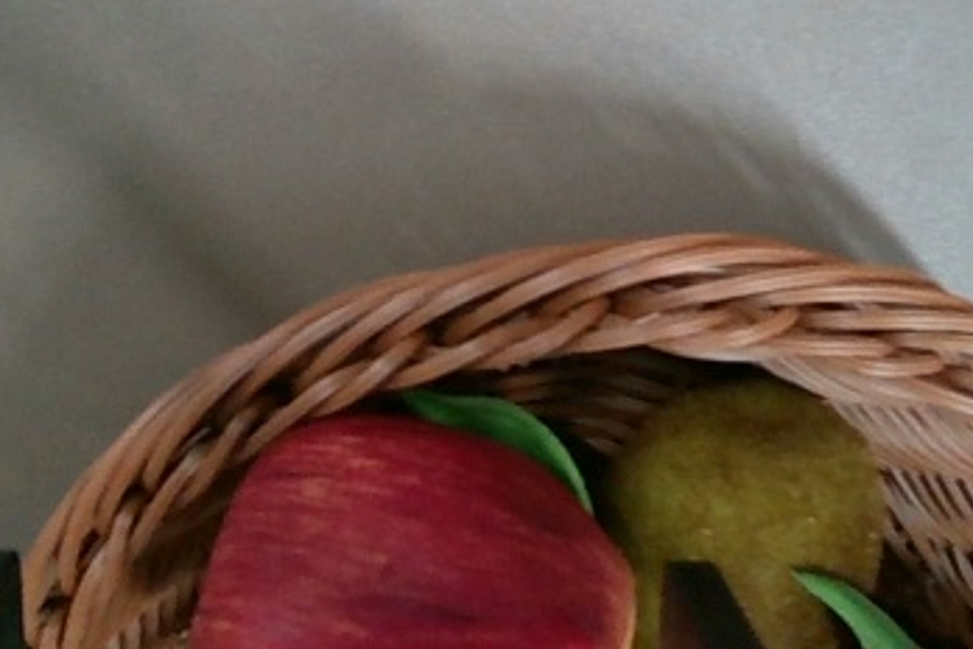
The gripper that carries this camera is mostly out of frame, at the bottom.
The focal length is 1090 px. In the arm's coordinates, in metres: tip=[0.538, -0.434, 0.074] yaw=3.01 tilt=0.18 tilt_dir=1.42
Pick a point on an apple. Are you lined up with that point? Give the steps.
Apple: pixel (412, 622)
Going straight down, the gripper lands at: (343, 623)
Offset right in the picture ≈ 0.011 m
Offset up in the picture ≈ 0.004 m
Picture right, in the arm's axes = (cos(yaw), sin(yaw)) = (cos(3.01), sin(3.01)) = (-0.991, 0.131)
Picture up, in the arm's axes = (-sin(yaw), cos(yaw)) = (-0.131, -0.991)
Move = offset right × picture right + offset up × picture up = 0.011 × (-0.991, 0.131) + 0.004 × (-0.131, -0.991) = (-0.011, -0.003) m
New position = tip + move = (0.538, -0.434) + (-0.011, -0.003) = (0.527, -0.437) m
Length of the move = √((-0.011)² + (-0.003)²) = 0.011 m
Lined up (within 0.02 m)? 0.011 < 0.02, so yes
